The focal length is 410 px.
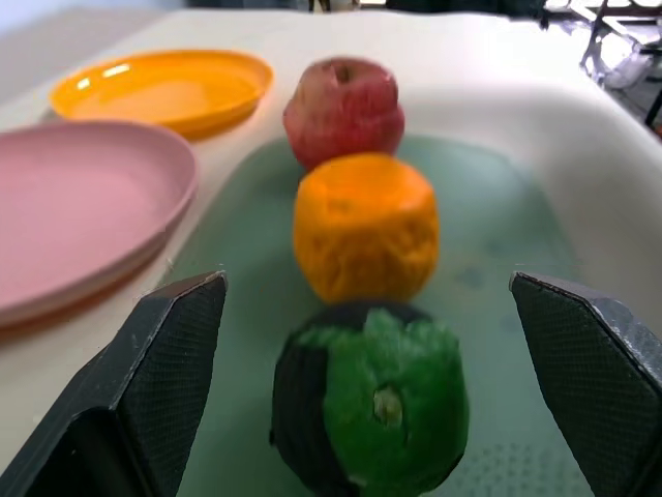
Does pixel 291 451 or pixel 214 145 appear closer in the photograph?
pixel 291 451

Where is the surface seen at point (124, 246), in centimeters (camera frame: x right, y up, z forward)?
(-11.3, 0.2, 22.2)

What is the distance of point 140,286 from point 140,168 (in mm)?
113

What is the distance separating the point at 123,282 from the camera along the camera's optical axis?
0.207 m

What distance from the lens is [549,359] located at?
8.5cm

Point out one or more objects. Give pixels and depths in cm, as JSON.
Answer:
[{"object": "ball", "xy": [369, 412], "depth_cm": 9.5}]

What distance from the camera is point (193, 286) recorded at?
82mm

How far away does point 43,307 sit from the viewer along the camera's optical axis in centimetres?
17.2

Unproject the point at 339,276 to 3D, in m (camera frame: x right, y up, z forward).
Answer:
(0.003, -0.011, 0.161)

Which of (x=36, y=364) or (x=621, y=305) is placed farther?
(x=36, y=364)

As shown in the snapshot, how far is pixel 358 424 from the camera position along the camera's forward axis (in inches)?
3.73

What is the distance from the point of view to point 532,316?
91mm

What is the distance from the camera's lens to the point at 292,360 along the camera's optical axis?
0.113 meters

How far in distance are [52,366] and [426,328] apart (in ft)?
0.518

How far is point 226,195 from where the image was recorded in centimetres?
26.4

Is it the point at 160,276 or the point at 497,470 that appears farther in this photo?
the point at 160,276

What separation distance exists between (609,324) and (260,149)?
0.916 feet

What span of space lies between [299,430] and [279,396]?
0.040 ft
